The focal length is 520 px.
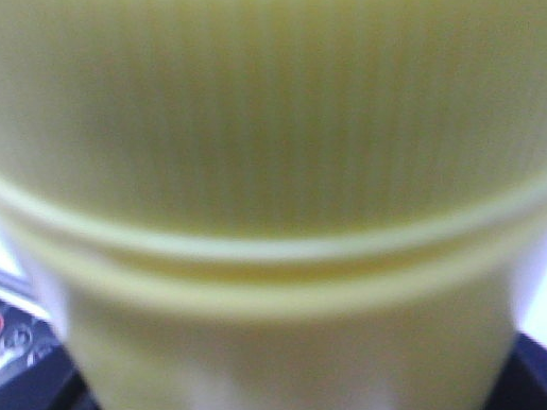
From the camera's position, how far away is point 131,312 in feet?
0.217

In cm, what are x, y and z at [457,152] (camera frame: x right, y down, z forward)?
(4.1, -1.2, 11.7)

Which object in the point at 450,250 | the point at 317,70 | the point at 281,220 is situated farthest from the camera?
the point at 450,250

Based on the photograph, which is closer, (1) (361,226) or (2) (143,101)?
(2) (143,101)

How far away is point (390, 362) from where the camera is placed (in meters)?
0.069

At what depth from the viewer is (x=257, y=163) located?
0.069 meters

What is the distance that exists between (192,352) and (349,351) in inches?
0.82

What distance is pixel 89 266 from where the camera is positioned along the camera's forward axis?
0.287 ft

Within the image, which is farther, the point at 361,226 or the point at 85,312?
the point at 361,226

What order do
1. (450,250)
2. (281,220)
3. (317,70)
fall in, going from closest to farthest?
(317,70) < (281,220) < (450,250)

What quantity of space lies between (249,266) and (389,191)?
0.085 ft

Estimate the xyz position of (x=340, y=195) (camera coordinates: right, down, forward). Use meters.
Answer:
(0.010, -0.001, 0.081)

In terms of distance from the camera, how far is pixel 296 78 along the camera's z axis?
6.3 cm

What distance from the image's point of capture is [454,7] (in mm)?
64

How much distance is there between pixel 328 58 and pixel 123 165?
2.9cm

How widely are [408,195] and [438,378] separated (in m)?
0.048

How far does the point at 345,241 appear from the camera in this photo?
10.0 centimetres

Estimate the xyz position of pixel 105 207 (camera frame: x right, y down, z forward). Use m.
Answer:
(-0.027, 0.000, 0.084)

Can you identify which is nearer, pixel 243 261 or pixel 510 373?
pixel 510 373

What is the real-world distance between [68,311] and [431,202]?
0.099m

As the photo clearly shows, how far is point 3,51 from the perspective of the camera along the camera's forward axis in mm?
65

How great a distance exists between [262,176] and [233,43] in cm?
1.9

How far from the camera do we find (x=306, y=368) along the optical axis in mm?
65
